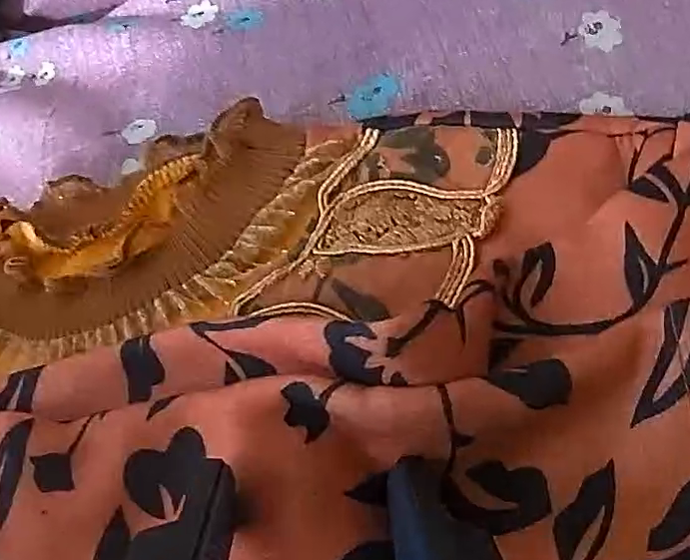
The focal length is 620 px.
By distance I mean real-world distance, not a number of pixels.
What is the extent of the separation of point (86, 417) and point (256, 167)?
0.10 m

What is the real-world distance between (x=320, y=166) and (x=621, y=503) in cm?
13.2

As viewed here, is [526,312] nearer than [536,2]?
Yes

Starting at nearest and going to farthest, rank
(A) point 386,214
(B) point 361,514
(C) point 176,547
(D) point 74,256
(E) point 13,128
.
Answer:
(C) point 176,547, (B) point 361,514, (A) point 386,214, (D) point 74,256, (E) point 13,128

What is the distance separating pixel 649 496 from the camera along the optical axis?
100 mm

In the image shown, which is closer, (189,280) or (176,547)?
(176,547)

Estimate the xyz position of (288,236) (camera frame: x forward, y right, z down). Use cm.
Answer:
(18.1, -1.7, -1.3)

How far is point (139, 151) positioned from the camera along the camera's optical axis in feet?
0.82

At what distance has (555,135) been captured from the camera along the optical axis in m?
0.17

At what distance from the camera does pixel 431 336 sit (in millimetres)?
126

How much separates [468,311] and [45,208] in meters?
0.18

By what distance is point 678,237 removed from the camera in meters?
0.13

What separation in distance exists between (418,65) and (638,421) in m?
0.16

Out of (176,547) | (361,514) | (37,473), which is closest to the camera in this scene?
(176,547)

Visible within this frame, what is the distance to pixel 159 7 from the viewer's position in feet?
1.07

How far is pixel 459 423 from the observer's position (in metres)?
0.11

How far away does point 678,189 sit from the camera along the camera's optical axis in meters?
0.13

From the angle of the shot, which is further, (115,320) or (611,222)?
(115,320)

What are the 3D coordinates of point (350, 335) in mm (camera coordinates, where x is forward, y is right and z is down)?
(130, 1, 12)

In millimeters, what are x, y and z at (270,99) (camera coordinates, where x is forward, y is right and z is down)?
(240, -30, -74)

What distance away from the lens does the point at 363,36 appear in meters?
0.25

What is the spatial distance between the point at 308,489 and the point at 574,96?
151mm

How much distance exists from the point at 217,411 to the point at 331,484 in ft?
0.10
